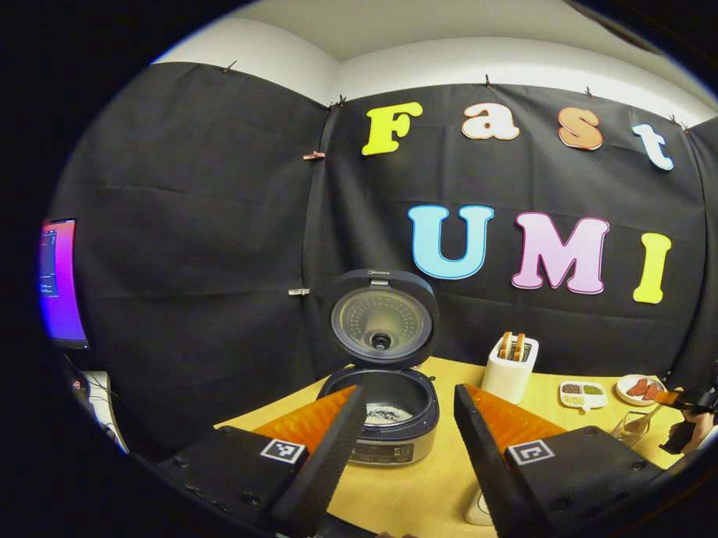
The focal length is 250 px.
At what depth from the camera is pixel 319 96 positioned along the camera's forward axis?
1.190 metres

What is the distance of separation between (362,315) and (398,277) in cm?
12.2

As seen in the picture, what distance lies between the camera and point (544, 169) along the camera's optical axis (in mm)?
665

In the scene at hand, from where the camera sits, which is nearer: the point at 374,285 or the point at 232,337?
the point at 374,285

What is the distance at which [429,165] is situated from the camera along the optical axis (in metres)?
0.924

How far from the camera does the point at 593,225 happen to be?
1.864ft

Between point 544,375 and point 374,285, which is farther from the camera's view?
point 544,375

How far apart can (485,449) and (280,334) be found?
1102 millimetres

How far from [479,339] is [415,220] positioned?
58.6 centimetres

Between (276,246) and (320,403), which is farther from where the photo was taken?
(276,246)

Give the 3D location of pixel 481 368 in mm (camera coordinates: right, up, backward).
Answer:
(422, -410, -741)

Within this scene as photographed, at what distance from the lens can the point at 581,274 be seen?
1.972 ft

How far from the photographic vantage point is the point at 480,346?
0.809 meters

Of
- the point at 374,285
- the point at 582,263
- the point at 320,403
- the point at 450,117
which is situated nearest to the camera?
the point at 320,403

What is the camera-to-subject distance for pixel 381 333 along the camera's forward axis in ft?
1.650

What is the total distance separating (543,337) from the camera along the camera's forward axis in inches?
26.64

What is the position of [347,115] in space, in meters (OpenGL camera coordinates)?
(-0.119, 0.957, -1.141)

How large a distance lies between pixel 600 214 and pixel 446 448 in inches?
38.06

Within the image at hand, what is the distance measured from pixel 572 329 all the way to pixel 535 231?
0.433m

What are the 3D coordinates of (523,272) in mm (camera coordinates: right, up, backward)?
(567, -11, -731)

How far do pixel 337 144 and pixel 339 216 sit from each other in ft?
1.525

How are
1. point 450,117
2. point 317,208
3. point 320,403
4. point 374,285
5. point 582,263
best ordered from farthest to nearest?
point 317,208 > point 450,117 > point 582,263 > point 374,285 > point 320,403

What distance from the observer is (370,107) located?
1061 millimetres
